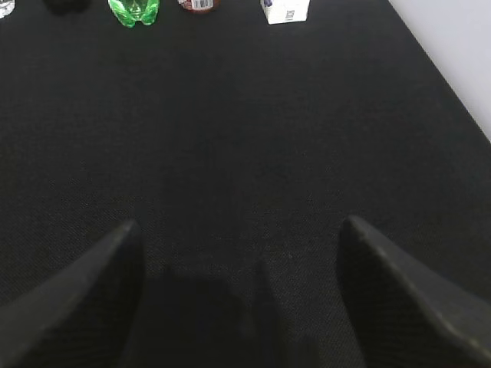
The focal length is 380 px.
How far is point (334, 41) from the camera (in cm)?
43.5
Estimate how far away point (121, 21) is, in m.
0.440
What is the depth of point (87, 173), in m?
0.318
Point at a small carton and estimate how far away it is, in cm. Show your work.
Pixel: (285, 14)
Edge pixels: (265, 12), (307, 12)
Apparent size = 307 - 265 = 42 px
Real size ≈ 5.1 cm
Depth = focal length * real size / apparent size = 380 * 5.1 / 42 = 46.1 cm
